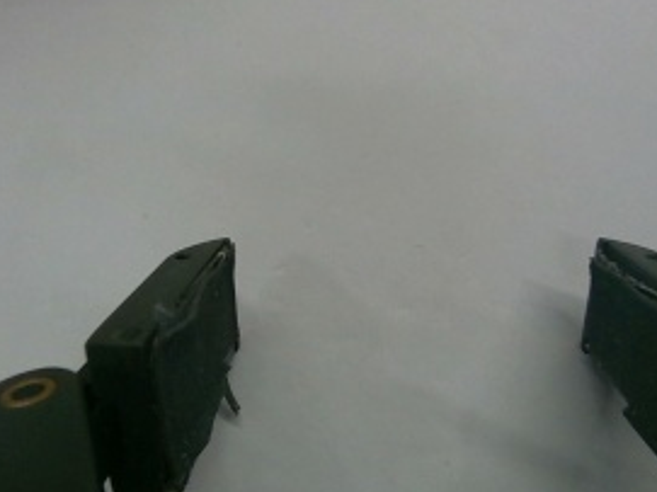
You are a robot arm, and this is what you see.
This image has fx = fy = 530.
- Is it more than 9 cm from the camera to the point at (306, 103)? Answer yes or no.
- Yes
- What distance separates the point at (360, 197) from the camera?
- 13.1 cm
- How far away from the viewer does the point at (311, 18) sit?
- 16.0 cm
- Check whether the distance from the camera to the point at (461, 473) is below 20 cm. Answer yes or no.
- Yes
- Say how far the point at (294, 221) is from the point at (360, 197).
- 1.7 cm
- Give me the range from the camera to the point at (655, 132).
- 13.6 cm
